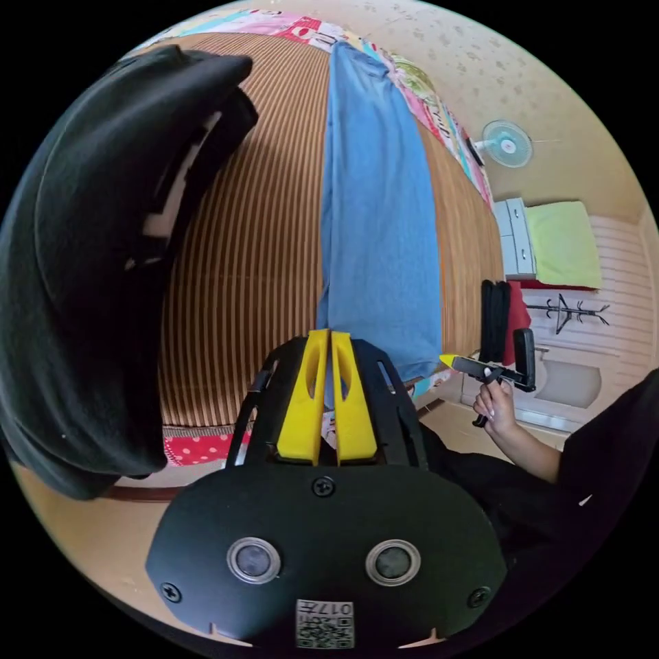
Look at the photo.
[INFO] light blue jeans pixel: [374, 206]
